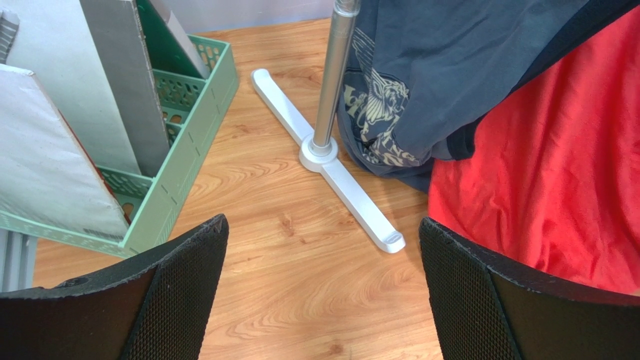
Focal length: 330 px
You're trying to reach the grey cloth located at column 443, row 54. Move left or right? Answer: Right.
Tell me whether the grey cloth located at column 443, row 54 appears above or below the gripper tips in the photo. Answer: Above.
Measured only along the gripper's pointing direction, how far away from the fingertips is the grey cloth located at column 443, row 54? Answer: Approximately 196 millimeters.
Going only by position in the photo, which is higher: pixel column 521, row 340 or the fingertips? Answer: The fingertips.
